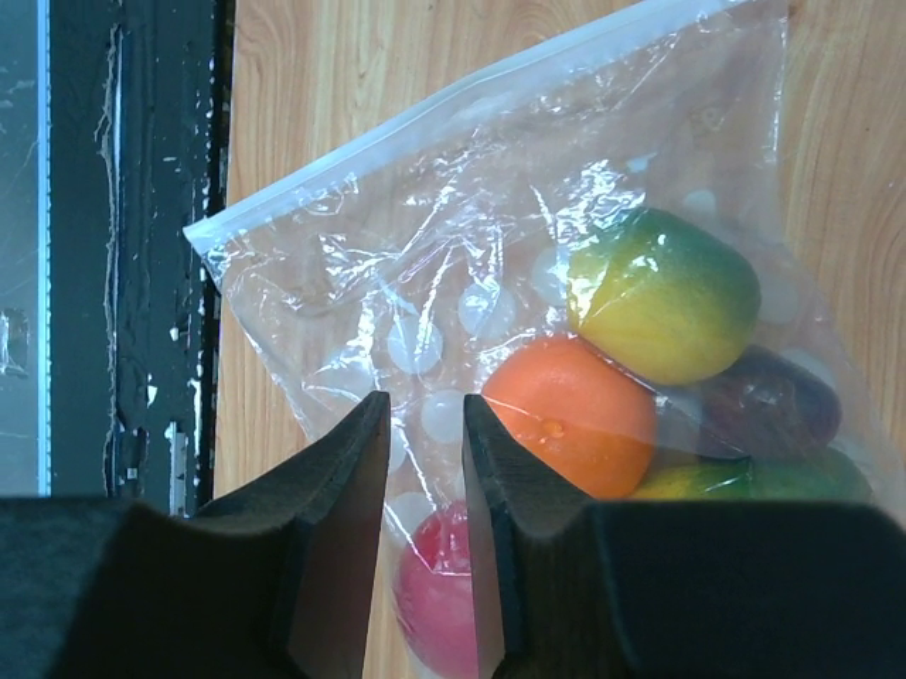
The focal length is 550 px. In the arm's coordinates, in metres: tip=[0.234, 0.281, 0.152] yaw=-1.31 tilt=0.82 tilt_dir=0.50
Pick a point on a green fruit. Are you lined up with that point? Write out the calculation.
Green fruit: at (666, 297)
Where the gripper would land if lowered vertically: (502, 354)
Offset right in the picture ≈ 0.068 m
Offset up in the picture ≈ 0.029 m
Picture right, in the arm's axes = (cos(yaw), sin(yaw)) = (cos(-1.31), sin(-1.31)) = (0.258, -0.966)
Picture up, in the arm's axes = (-sin(yaw), cos(yaw)) = (0.966, 0.258)
Move = offset right × picture right + offset up × picture up = 0.068 × (0.258, -0.966) + 0.029 × (0.966, 0.258) = (0.046, -0.058) m
Target = tip + move = (0.234, 0.281) + (0.046, -0.058) = (0.280, 0.223) m
Length of the move = √(0.046² + (-0.058)²) = 0.074 m
Lined up (within 0.02 m)? 0.074 ≥ 0.02, so no
